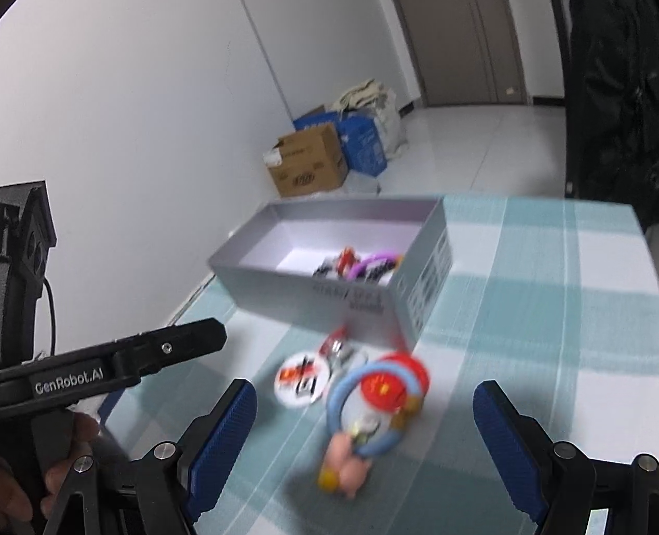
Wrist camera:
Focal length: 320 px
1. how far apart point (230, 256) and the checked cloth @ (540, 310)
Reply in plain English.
Between point (230, 256) and the checked cloth @ (540, 310), the distance is 25.9 cm.
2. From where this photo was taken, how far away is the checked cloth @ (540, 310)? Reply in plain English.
In this image, the depth of the checked cloth @ (540, 310) is roughly 17.9 cm.
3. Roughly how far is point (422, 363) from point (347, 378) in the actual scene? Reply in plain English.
The Euclidean distance from point (422, 363) to point (347, 378) measures 4.6 cm.
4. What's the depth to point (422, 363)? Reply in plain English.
The estimated depth of point (422, 363) from the camera is 18.2 cm.
